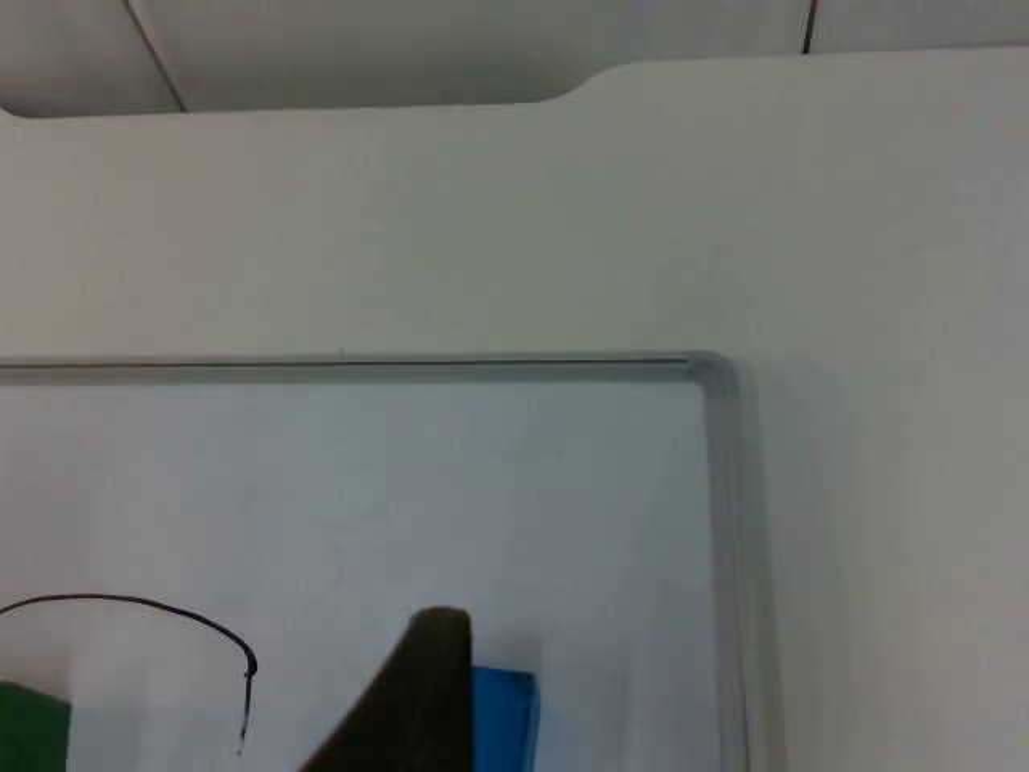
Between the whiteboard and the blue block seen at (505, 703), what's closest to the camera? The blue block.
